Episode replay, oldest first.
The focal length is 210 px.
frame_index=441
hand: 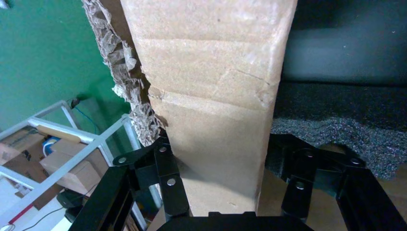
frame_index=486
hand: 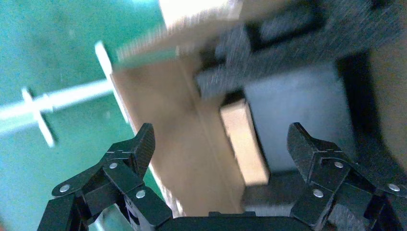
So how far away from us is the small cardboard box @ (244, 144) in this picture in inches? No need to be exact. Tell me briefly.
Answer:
17in or so.
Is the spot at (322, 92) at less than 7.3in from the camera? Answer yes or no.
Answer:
No.
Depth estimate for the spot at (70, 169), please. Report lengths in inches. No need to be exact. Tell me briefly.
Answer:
77in, roughly.
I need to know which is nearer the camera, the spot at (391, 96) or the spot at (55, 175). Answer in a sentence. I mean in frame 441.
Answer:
The spot at (391, 96) is closer.
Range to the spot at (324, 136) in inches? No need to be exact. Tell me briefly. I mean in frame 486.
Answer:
Maybe 15in.
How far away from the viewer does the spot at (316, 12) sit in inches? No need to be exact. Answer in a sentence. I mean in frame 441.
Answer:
Its depth is about 10in.
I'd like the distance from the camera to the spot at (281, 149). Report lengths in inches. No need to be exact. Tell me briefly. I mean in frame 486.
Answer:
Around 17in.
